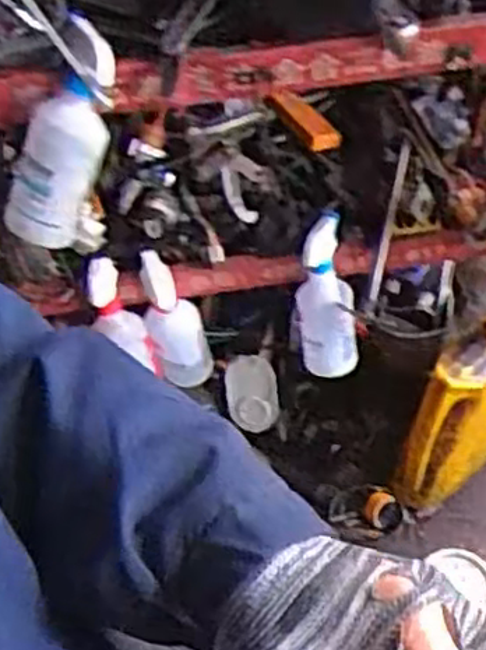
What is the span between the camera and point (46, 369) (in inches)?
15.15

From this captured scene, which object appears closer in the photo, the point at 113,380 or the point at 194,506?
the point at 194,506

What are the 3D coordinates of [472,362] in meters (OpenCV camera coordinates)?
(0.320, 0.052, 1.259)

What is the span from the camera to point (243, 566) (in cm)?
32.8

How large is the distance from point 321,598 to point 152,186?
967 mm

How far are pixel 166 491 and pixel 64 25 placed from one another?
689mm

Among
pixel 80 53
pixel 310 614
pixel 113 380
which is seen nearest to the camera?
pixel 310 614

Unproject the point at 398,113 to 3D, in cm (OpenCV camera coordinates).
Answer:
(22.6, -29.5, 135.9)

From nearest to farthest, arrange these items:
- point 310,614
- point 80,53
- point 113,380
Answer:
point 310,614 < point 113,380 < point 80,53

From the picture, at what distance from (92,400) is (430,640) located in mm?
163

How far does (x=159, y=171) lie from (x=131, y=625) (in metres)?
0.921

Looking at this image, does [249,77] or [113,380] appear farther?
[249,77]

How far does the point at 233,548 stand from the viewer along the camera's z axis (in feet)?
1.088

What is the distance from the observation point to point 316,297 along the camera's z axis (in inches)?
49.16

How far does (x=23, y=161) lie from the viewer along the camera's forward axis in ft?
3.192

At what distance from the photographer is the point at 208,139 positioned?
124.1cm

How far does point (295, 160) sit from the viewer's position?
127.7 cm

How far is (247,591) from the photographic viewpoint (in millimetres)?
324

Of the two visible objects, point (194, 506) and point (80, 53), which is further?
point (80, 53)

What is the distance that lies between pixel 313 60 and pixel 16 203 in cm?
33.4

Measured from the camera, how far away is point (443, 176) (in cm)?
127.9

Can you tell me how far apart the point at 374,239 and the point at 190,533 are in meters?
0.961

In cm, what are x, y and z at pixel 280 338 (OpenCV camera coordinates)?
(6.2, 2.6, 149.8)
